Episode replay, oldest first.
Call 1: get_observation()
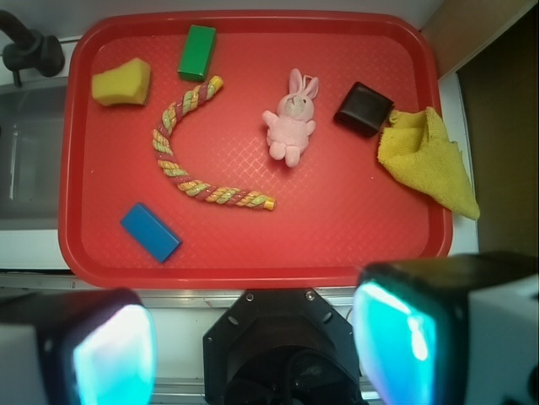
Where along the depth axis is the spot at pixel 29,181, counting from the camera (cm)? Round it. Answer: 29
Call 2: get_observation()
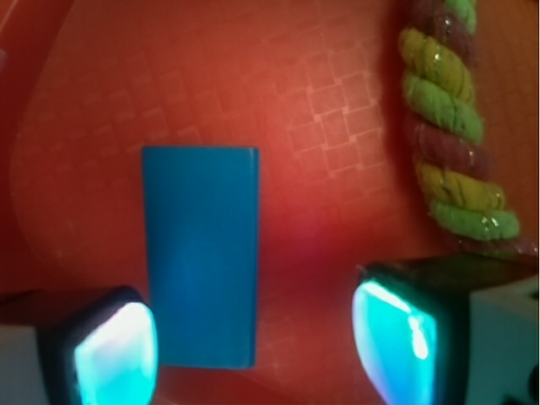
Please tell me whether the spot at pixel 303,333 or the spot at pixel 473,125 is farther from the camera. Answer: spot at pixel 303,333
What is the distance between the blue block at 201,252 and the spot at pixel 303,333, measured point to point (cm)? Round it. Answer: 4
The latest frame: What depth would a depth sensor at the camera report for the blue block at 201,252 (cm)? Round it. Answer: 7
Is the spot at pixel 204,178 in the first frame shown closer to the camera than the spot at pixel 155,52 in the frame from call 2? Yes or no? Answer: No.
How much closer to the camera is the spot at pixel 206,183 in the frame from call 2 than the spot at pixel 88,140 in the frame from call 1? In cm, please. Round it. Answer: 22
